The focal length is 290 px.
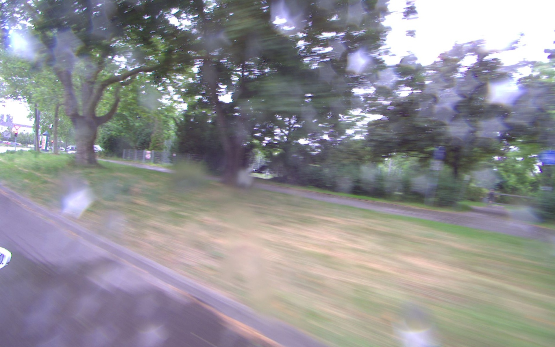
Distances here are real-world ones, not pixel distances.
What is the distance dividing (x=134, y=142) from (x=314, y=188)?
31212mm

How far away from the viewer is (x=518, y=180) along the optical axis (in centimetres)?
3131

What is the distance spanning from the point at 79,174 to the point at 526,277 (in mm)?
15302

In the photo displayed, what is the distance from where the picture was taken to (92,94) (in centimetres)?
1470

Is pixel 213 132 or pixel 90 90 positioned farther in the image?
pixel 213 132

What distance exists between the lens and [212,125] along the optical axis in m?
22.1

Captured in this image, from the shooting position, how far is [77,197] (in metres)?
7.89

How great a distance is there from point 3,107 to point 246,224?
39210 mm

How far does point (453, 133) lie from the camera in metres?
12.6

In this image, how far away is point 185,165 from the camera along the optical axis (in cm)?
2563

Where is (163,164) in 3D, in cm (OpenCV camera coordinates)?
(-1128, -154, 2785)

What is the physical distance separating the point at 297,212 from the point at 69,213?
216 inches

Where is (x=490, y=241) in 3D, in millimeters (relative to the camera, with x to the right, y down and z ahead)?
(4227, 1156, 5690)

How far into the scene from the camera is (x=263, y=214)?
710 cm

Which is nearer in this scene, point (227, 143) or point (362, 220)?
point (362, 220)

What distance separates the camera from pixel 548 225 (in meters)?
10.4

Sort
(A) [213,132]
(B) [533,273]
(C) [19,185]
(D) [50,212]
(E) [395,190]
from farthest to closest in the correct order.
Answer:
(A) [213,132]
(E) [395,190]
(C) [19,185]
(D) [50,212]
(B) [533,273]

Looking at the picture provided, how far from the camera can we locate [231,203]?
8.06 metres

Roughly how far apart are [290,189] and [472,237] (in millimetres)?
10750

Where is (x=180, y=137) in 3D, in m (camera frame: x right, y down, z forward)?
(-8.92, -3.80, 25.95)

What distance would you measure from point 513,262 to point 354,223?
2.84m

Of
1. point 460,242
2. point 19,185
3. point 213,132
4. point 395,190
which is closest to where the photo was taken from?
point 460,242

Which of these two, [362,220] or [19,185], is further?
[19,185]
